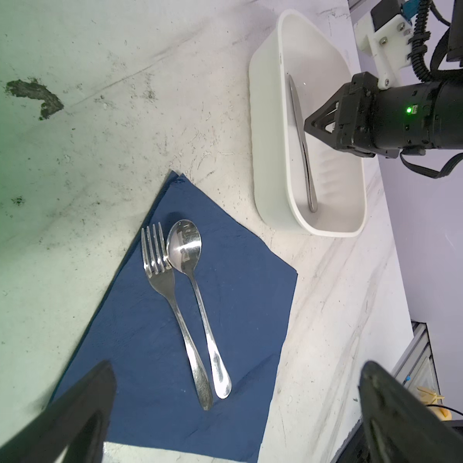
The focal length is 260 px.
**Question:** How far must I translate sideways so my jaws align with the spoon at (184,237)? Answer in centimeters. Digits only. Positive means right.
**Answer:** -4.7

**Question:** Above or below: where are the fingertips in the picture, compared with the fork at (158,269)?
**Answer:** below

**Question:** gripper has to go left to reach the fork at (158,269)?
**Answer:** yep

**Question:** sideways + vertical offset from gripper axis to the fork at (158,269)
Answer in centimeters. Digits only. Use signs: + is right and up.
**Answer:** -6.8, -4.3

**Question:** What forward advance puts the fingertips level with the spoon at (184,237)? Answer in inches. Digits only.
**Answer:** 5.5

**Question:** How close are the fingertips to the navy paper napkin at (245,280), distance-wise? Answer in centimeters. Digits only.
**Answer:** 19.3

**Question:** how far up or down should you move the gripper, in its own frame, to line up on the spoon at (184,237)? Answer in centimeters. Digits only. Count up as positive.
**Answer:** -2.1

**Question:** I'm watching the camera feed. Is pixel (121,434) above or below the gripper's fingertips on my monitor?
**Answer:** below

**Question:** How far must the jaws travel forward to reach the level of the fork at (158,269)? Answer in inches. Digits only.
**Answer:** 5.0

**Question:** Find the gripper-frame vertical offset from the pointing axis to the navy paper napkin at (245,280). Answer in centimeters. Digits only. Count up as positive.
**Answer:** -8.9

